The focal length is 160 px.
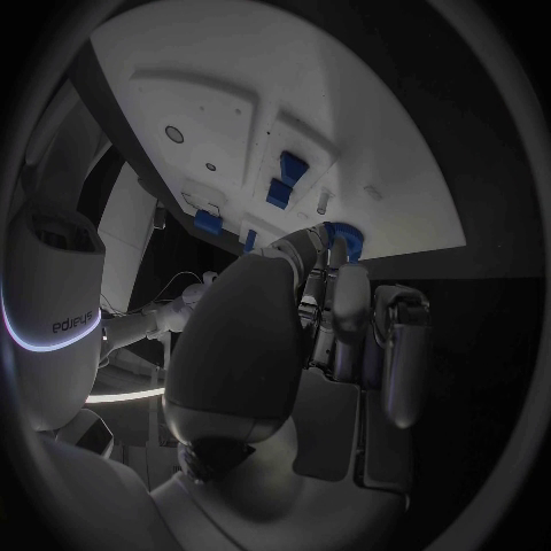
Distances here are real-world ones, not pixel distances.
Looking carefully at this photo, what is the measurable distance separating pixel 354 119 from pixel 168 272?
189.9 centimetres

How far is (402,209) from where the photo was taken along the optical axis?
118mm

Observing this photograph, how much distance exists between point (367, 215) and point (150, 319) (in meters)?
0.717

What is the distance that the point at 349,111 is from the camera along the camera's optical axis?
0.229ft

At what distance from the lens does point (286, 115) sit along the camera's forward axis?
8.7 centimetres

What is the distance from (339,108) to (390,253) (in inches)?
7.38

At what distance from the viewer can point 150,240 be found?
1467mm

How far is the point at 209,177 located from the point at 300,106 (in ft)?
0.458

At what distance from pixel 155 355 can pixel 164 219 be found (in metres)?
1.160

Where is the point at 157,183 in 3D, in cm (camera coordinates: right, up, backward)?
(-27.0, 16.7, -26.2)

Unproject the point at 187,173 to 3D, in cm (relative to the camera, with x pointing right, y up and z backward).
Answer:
(-13.6, 12.3, -19.0)

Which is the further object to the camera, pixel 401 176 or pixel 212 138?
pixel 212 138

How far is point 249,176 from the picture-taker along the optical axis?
0.540 feet

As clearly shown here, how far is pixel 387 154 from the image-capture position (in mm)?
82

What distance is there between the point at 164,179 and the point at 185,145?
6.00 inches

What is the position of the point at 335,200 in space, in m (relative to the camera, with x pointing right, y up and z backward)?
(0.061, 0.065, -0.153)

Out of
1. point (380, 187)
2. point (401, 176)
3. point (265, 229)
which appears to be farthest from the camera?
point (265, 229)

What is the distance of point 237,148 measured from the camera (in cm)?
11.9

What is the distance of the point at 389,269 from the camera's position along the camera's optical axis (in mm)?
243

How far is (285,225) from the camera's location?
0.253m

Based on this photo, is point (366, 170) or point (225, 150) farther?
point (225, 150)

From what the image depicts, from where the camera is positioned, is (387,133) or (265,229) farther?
(265,229)

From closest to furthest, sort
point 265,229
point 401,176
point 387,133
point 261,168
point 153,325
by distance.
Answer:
point 387,133, point 401,176, point 261,168, point 265,229, point 153,325
